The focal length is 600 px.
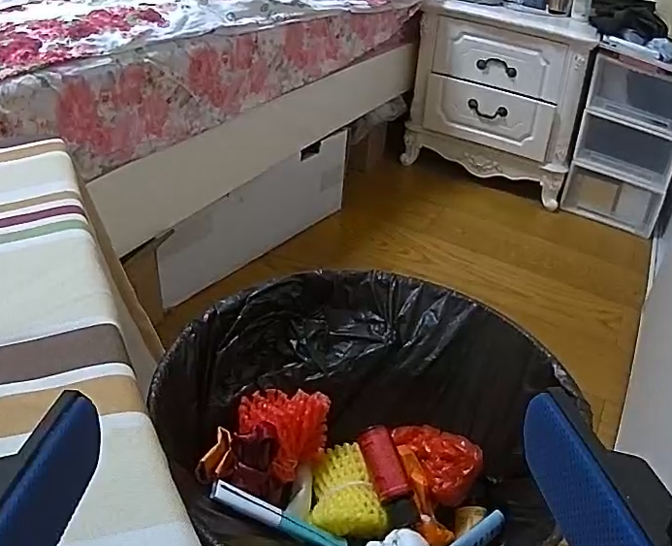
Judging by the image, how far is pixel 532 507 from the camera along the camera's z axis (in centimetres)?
34.6

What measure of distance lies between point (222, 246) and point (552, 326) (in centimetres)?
77.9

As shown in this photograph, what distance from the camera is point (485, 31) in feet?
5.29

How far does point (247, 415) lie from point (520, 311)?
3.591ft

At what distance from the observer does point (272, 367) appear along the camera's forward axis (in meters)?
0.43

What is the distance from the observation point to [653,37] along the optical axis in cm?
146.8

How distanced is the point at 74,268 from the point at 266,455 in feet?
0.53

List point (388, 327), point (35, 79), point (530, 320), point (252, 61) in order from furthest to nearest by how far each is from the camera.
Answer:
point (530, 320) → point (252, 61) → point (35, 79) → point (388, 327)

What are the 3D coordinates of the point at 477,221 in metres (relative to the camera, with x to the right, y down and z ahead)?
(0.408, -0.145, 1.687)

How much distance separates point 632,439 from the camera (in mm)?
890

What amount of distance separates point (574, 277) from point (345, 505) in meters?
1.30

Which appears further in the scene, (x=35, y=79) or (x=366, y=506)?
(x=35, y=79)

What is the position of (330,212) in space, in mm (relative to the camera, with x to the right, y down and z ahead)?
(-16, -166, 1646)

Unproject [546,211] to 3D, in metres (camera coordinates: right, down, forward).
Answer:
(0.657, -0.185, 1.782)

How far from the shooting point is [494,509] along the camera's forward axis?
39.7 cm

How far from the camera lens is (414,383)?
44.0 cm

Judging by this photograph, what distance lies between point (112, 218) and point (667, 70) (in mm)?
1470

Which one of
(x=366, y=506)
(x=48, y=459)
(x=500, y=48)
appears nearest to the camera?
(x=48, y=459)

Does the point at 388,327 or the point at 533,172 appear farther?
the point at 533,172

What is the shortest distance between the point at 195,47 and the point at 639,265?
4.344ft

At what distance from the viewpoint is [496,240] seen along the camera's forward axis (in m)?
1.62

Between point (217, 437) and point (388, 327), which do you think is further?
point (388, 327)

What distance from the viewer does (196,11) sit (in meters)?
0.98
